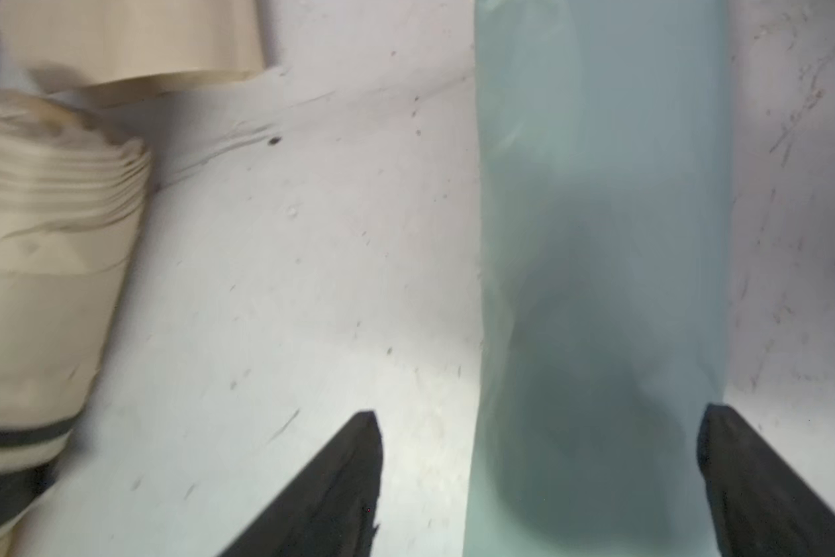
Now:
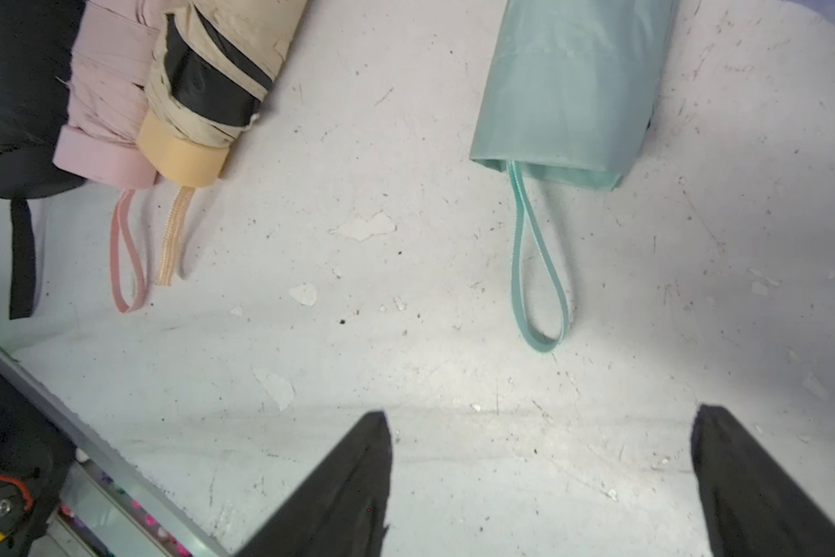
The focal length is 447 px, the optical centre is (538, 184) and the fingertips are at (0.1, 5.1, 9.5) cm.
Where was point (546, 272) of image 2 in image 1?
out of view
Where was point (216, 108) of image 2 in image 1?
out of view
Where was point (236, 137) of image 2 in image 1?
[18, 524]
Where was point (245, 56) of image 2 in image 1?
[8, 431]
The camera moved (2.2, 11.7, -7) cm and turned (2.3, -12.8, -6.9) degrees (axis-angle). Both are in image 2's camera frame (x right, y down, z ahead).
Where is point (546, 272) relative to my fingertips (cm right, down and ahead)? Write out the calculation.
Same point in image 1: out of view, so can't triangulate
Estimated depth ≈ 19.7 cm
Right of the camera ≈ 0.3 cm
Down from the camera ≈ 3.6 cm
Offset = (right, down, depth) - fingertips = (0.3, 3.6, 19.7) - (0.1, 5.1, 9.5) = (0.2, -1.5, 10.2) cm
Would the fingertips close on that exact spot? no
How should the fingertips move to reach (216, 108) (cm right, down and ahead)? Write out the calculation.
Same point in image 1: out of view, so can't triangulate
Estimated depth ≈ 23.3 cm
Right of the camera ≈ -16.8 cm
Down from the camera ≈ -3.7 cm
Offset = (right, down, depth) - fingertips = (-16.8, -3.7, 23.3) - (0.1, 5.1, 9.5) = (-16.9, -8.8, 13.8) cm
Would the fingertips close on that exact spot? no
